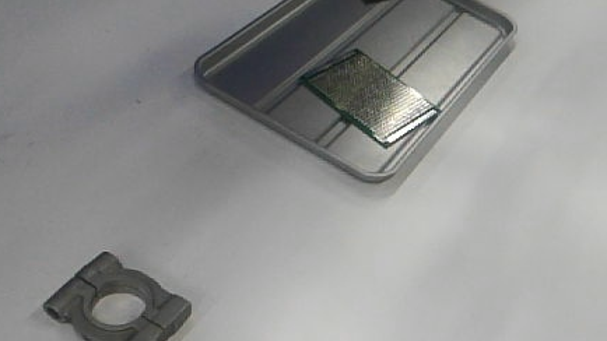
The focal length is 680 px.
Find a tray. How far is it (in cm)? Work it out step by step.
Location: (442, 42)
Endpoints: (275, 7), (458, 112)
Size in the image = √((458 − 275)² + (112 − 7)²) = 211 px
Real size ≈ 15.0 cm
Distance = focal length × real size / size in the image = 680 × 15.0 / 211 = 48.3 cm
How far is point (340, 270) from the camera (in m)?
0.374
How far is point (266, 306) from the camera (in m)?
0.348
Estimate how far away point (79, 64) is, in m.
0.422
